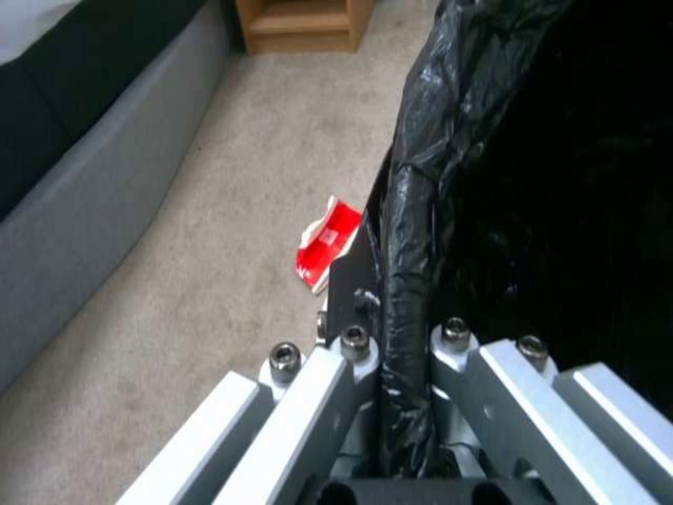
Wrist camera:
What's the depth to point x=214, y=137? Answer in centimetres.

approx. 94.2 cm

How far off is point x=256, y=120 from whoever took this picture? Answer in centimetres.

approx. 96.0 cm

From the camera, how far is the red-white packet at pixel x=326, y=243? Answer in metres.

approx. 0.635 m

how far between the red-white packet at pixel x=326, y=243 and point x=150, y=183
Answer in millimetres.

approx. 429 mm

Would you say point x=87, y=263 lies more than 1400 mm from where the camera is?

no

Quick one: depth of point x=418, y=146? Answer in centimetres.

approx. 11.1 cm

